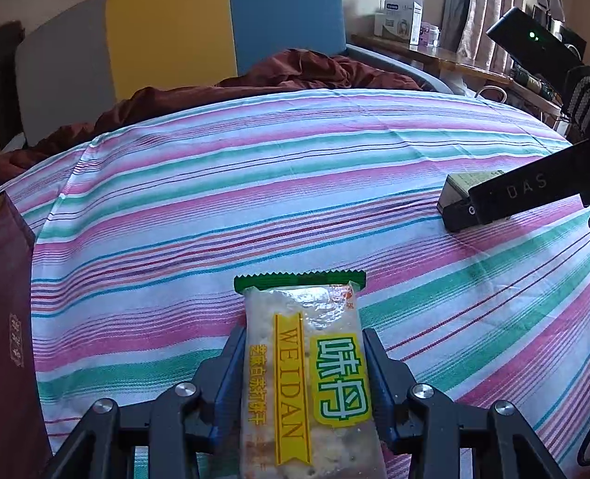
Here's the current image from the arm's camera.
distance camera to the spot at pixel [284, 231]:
17.6 centimetres.
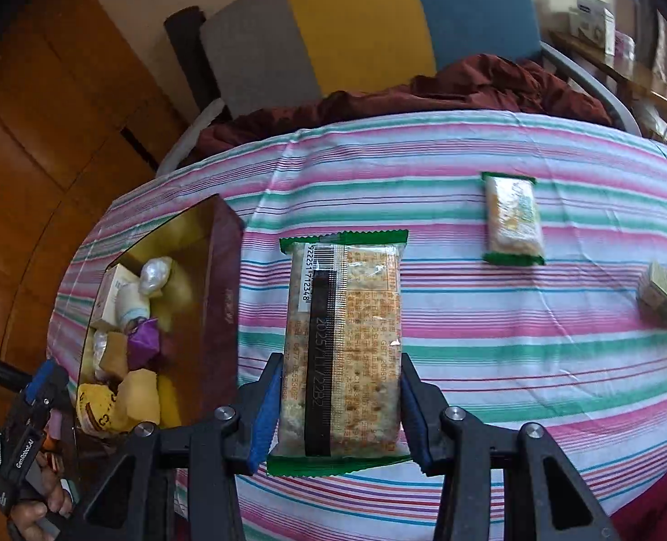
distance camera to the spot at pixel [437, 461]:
5.9 centimetres.
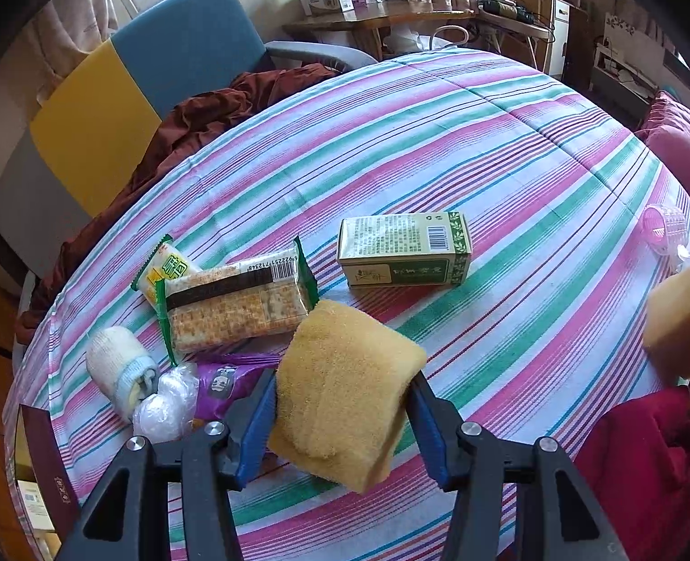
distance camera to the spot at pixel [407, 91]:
27.6 centimetres.
